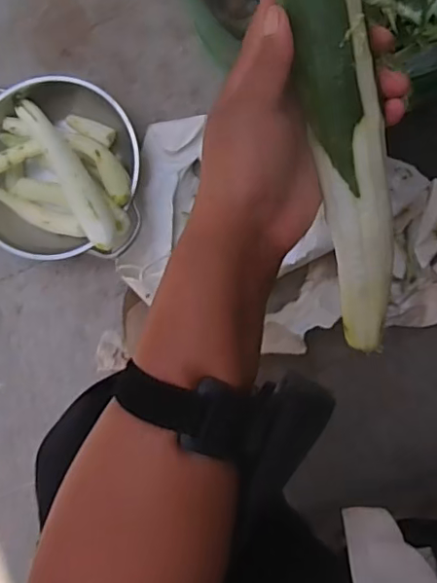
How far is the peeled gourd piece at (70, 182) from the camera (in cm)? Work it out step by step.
Opposite edges: (25, 99), (110, 250)
Real size ~ 22.3 cm
Size in pixels = sqrt((110 - 25)**2 + (250 - 99)**2) = 173 px
Focal length ~ 560 px
Depth = focal length * real size / size in pixels = 560 * 22.3 / 173 = 72.2 cm
